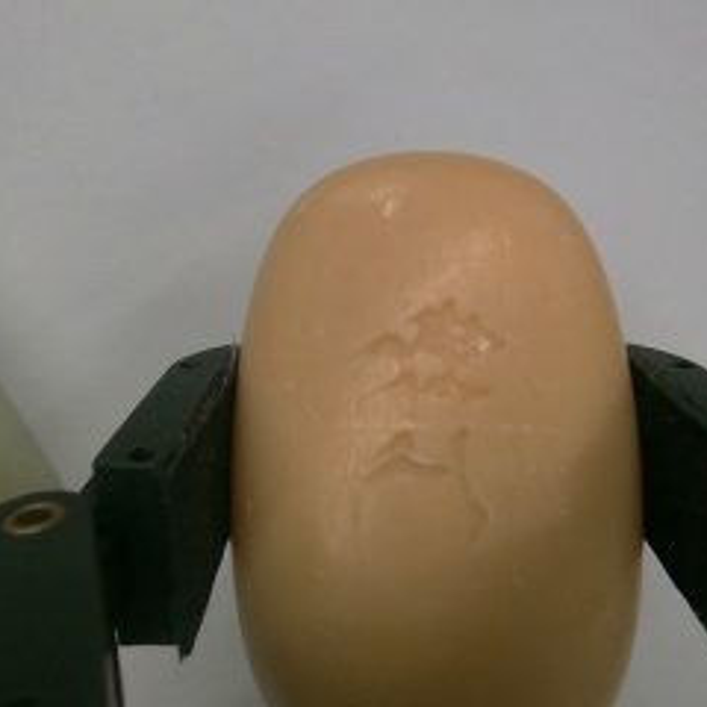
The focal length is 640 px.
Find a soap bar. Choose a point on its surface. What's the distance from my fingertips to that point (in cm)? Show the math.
Where the fingertips would meet: pixel (414, 396), depth: about 11.4 cm
Soap bar: pixel (440, 493), depth: about 7.3 cm
Ahead = object depth - fingertip depth = 7.3 - 11.4 = -4.1 cm
Right of the fingertips: about 0.0 cm
Down from the fingertips: about 0.8 cm
Total distance = sqrt(ahead^2 + right^2 + down^2) = sqrt((-4.1)^2 + 0.0^2 + 0.8^2) = 4.2 cm
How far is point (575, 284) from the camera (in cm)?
8.5
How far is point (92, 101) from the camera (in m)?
0.21
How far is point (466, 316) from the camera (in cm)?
7.9
